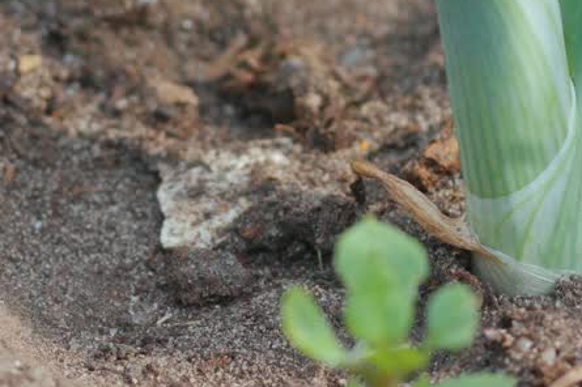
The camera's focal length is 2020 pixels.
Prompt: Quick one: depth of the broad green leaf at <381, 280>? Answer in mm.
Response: Depth: 241mm.

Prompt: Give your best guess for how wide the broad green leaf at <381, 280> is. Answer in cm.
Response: I'd estimate 1.0cm.

